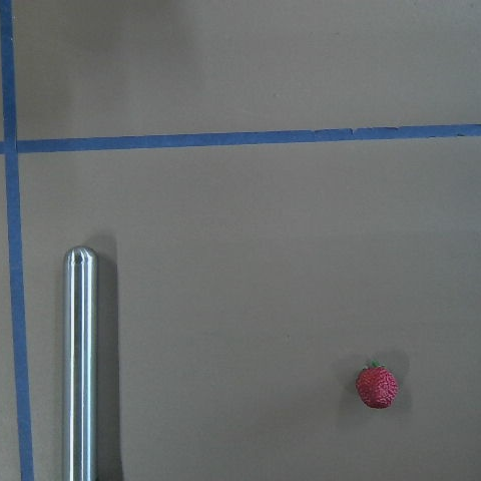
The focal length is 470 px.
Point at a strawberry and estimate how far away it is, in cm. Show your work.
Location: (376, 385)
Endpoints: (363, 401), (390, 373)
Span in pixels = sqrt((390 - 363)^2 + (401 - 373)^2) = 39 px
Physical span: about 2.9 cm
Distance from the camera = focal length * physical span / span in pixels = 470 * 2.9 / 39 = 34.9 cm
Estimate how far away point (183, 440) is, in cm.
36.1
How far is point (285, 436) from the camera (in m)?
0.37
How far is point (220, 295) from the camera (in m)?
0.36
